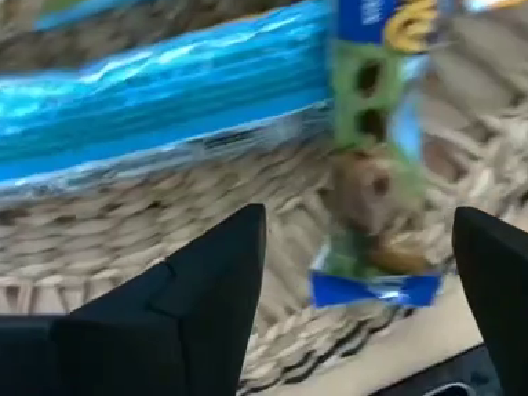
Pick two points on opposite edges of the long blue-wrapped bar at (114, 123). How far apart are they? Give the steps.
Real span: about 2.8 cm
Edge pixels: (100, 61), (126, 176)
Apparent span = sqrt((126 - 100)^2 + (176 - 61)^2) = 118 px
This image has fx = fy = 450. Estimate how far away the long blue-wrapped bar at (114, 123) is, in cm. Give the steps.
Depth = focal length * real span / apparent span = 450 * 2.8 / 118 = 10.7 cm
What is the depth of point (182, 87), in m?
0.103
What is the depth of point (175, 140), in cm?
10.8
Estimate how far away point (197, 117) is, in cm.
10.7
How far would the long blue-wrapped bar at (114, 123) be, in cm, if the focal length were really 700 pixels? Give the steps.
Depth = focal length * real span / apparent span = 700 * 2.8 / 118 = 16.6 cm
